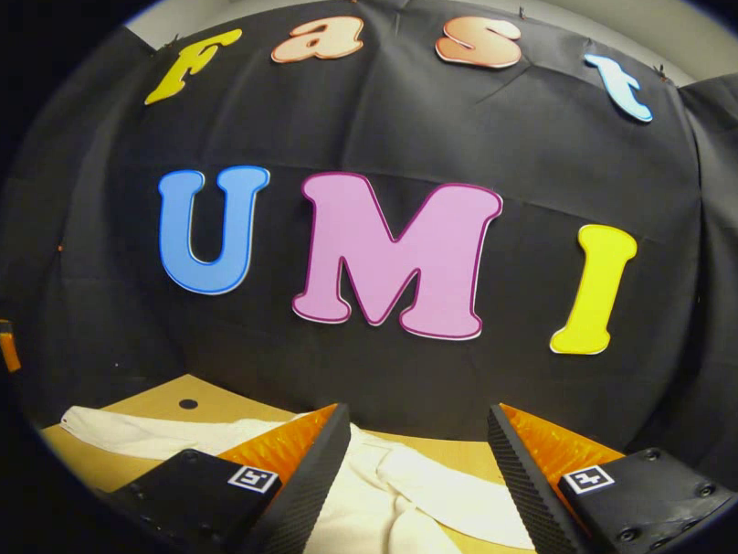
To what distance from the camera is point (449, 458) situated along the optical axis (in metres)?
0.489

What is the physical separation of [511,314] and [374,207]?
12.94 inches

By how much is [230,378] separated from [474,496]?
0.634m

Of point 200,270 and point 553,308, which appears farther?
point 200,270

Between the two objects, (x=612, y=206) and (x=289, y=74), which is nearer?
(x=612, y=206)

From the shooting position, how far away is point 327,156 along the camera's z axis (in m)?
0.498

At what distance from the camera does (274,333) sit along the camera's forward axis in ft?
1.886

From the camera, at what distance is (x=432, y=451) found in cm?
52.1

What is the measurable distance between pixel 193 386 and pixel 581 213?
42.09 inches

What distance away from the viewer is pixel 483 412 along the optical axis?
1.746 ft

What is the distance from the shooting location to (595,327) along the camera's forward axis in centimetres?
45.6

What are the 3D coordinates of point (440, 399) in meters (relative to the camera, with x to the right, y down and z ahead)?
(0.140, 0.287, 0.543)

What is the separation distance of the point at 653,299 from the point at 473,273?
45.7 cm

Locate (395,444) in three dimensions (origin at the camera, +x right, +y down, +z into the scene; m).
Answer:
(0.041, 0.398, 0.519)

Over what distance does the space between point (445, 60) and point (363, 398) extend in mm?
851

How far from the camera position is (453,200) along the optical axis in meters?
0.464

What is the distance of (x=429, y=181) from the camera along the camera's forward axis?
18.65 inches

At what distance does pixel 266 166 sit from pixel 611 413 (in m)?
1.035

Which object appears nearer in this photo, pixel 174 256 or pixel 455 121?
pixel 455 121

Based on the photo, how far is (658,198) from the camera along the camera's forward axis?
1.281 ft

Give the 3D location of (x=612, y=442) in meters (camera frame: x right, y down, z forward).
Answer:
(0.653, 0.540, 0.473)
